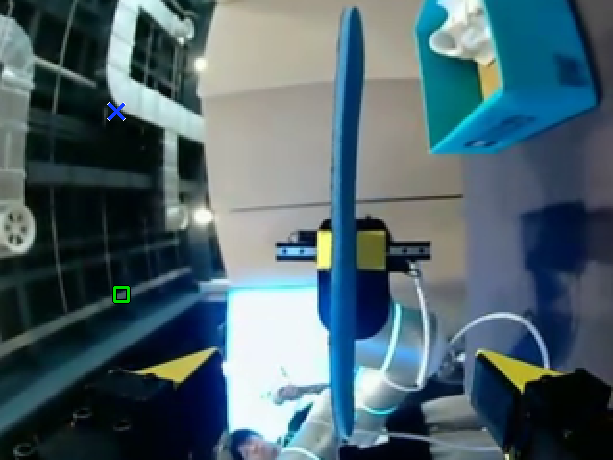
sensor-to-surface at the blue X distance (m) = 4.2
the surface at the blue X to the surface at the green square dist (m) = 2.7
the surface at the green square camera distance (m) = 4.7
